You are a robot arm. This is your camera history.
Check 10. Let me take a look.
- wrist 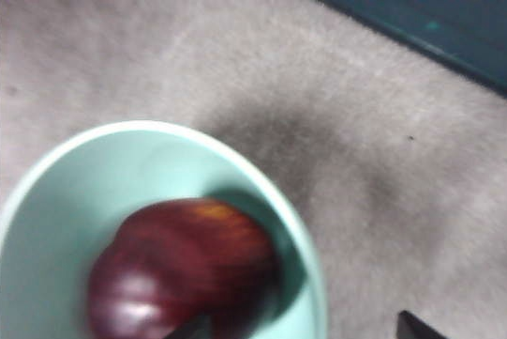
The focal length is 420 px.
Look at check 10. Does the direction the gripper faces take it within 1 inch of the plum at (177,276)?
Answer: no
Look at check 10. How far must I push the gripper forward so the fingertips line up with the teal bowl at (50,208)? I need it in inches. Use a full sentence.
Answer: Moving straight along its axis, the tool tip reaches the level of the teal bowl at (50,208) after 1.1 inches.
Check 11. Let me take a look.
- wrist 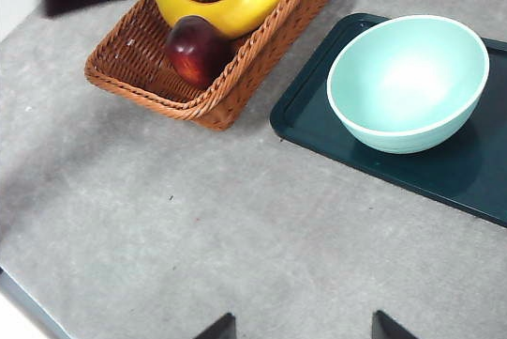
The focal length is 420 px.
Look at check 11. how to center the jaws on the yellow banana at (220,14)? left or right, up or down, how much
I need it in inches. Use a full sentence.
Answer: In the plane perpendicular to the gripper's axis, the tool must move to align with the yellow banana at (220,14) by 3.3 inches left and 4.6 inches up.
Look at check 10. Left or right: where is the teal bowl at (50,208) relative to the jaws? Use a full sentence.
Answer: Compared with the jaws, the teal bowl at (50,208) is off to the left.
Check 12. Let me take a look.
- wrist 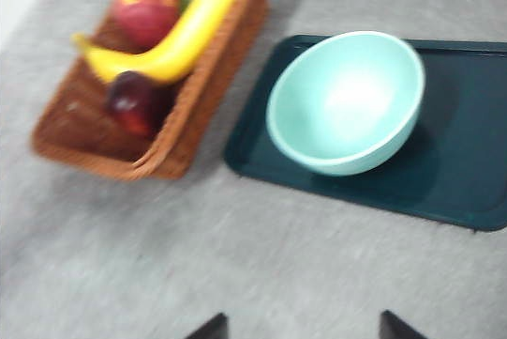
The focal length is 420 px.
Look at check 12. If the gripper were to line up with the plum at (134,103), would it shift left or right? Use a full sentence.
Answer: The plum at (134,103) is positioned to the gripper's left.
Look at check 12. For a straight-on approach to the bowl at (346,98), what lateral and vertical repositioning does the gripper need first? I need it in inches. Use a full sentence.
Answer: The lateral and vertical move bringing the gripper in line with the bowl at (346,98) is 1.6 inches right and 1.6 inches up.
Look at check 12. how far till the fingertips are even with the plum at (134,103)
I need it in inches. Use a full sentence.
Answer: Along the gripper's pointing direction, the plum at (134,103) lies ahead of the fingertips by 12.2 inches.
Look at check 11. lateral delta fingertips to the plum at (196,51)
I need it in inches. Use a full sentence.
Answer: Compared with the fingertips, the plum at (196,51) sits off to the side by 4.0 inches left.
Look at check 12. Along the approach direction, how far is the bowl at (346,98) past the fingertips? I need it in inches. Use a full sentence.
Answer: Moving straight along its axis, the tool tip reaches the level of the bowl at (346,98) after 11.2 inches.
